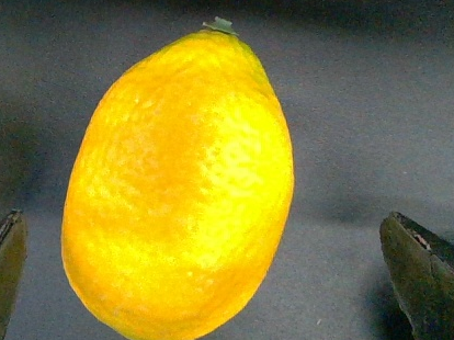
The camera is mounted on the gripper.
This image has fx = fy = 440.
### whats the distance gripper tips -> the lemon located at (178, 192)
1.3 cm

